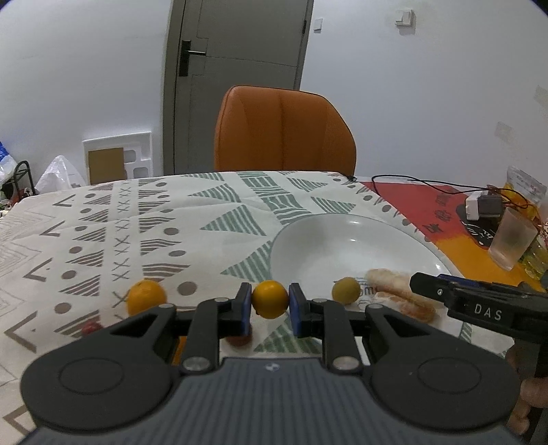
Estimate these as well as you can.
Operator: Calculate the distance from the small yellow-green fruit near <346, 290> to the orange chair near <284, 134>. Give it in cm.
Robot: Around 63.0cm
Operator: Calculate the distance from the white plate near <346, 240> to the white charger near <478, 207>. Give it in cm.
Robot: Around 44.2cm
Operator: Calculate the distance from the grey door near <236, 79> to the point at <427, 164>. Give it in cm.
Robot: Around 120.6cm
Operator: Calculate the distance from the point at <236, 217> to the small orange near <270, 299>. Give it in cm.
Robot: Around 21.3cm
